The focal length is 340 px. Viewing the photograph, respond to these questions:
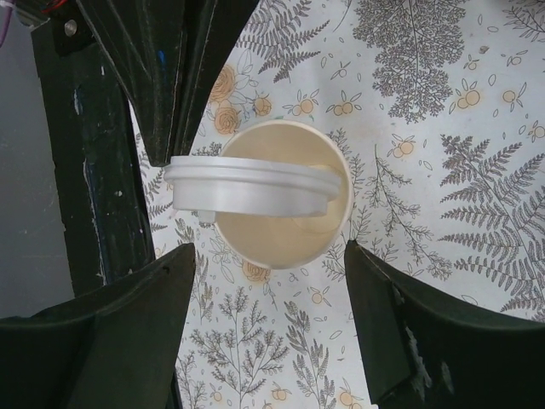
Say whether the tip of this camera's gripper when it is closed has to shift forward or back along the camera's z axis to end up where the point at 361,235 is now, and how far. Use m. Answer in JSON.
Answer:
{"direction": "forward", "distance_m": 0.137}

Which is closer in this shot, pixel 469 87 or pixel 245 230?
pixel 245 230

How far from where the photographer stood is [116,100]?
1.267ft

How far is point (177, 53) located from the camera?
11.5cm

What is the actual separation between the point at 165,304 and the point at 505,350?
92mm

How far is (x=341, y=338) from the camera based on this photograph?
11.47 inches

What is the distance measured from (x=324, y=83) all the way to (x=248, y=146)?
128mm

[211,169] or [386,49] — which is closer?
[211,169]

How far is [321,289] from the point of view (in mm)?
298

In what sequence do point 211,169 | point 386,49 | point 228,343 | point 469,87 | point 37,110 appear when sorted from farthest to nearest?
point 37,110 > point 228,343 > point 386,49 > point 469,87 > point 211,169

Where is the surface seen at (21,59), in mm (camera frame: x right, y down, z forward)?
(-337, -200, 444)

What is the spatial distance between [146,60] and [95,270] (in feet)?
1.12

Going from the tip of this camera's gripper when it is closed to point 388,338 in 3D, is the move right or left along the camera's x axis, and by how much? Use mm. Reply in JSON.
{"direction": "right", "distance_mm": 34}

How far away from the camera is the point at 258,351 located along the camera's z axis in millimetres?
319

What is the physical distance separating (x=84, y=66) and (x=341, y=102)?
322mm

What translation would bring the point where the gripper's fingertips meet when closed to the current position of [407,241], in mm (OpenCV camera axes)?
(112, 8, 124)

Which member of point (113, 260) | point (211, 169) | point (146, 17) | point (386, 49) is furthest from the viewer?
point (113, 260)

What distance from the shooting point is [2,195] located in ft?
1.50

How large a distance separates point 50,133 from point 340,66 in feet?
1.21

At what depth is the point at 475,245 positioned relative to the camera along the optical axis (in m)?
0.26

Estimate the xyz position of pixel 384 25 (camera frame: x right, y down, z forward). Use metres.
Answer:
(0.094, -0.154, 0.280)

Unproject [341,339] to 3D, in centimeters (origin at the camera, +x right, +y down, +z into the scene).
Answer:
(6.0, 11.5, 29.2)

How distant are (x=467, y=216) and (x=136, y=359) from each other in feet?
0.84

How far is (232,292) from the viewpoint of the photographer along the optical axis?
0.33 m

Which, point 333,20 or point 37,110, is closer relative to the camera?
point 333,20

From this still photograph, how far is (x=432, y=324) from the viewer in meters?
0.07

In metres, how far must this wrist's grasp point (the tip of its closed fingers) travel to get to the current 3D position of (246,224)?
0.08
